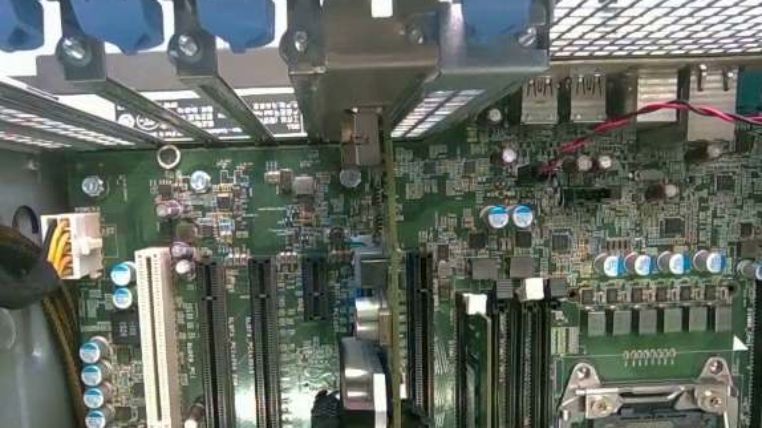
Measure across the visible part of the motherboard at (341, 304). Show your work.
Actual size ≈ 27.6 cm
Endpoints: (78, 285), (754, 334)
Apparent size = sqrt((754 - 78)^2 + (334 - 285)^2) = 678 px
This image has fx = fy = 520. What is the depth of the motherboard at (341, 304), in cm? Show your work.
Distance = focal length * actual size / apparent size = 520 * 27.6 / 678 = 21.2 cm
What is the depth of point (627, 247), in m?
0.209
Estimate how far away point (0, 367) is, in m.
0.171
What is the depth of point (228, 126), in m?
0.163
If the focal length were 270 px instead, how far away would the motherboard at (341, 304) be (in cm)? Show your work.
Distance = focal length * actual size / apparent size = 270 * 27.6 / 678 = 11.0 cm
